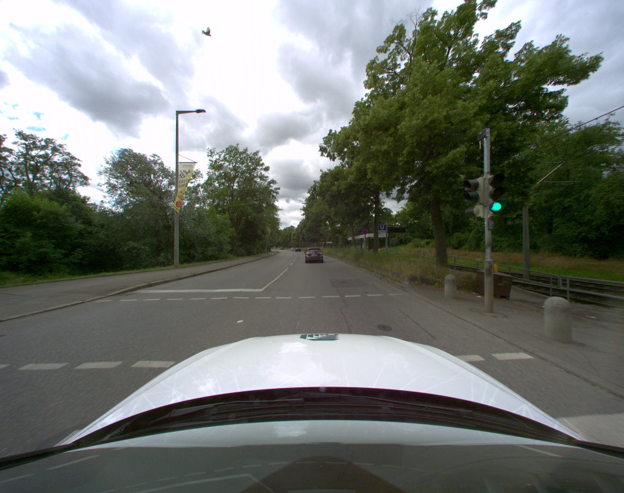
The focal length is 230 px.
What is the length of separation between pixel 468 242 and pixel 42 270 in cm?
4183

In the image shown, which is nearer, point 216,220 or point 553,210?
point 553,210

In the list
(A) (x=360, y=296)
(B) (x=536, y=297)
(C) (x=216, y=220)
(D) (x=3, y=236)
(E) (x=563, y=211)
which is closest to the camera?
(A) (x=360, y=296)

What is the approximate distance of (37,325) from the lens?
5.08 m

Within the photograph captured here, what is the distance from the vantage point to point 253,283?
34.4 ft

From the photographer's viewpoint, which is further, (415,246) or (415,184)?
(415,246)

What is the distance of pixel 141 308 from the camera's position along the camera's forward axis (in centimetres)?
633

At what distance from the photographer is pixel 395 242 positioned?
56.6m

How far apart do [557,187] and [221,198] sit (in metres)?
34.6

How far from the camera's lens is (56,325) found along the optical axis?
504 centimetres

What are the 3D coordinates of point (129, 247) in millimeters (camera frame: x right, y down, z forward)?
(-16886, 109, 21988)

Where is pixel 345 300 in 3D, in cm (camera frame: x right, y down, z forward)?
(99, 155, 679)

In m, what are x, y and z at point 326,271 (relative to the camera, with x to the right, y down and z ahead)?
(0.90, 1.59, 14.87)

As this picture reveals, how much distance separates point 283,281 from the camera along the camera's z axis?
11020 millimetres

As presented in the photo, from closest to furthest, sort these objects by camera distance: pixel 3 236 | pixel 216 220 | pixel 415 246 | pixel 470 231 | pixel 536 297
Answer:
pixel 536 297 → pixel 3 236 → pixel 216 220 → pixel 470 231 → pixel 415 246

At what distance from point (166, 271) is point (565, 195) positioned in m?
30.5

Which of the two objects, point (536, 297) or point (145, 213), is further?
point (145, 213)

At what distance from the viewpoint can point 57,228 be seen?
1763 centimetres

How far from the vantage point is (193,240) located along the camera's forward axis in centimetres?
2327

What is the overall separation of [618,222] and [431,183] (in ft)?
64.8

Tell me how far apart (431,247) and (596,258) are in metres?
20.7

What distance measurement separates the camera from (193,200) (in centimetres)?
2260

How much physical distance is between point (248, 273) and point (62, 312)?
918 centimetres
